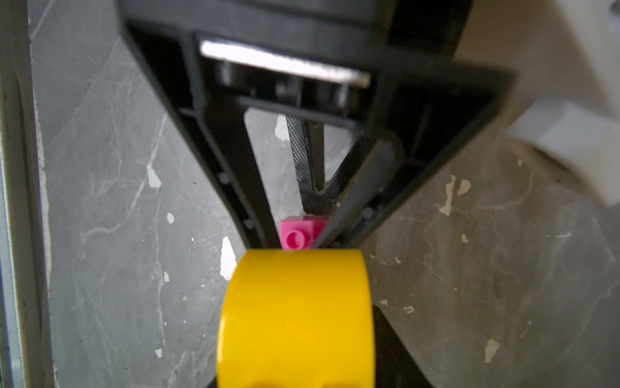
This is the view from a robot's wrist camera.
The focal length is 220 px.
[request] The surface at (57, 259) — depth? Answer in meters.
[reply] Its depth is about 0.151 m.
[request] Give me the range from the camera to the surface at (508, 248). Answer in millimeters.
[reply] Estimated at 139 mm.
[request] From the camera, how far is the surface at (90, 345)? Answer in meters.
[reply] 0.155 m from the camera.
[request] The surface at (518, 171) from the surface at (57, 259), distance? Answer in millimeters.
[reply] Approximately 311 mm.
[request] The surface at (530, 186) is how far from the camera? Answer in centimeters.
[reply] It's 13.7 cm away.
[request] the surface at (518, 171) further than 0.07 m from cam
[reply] yes
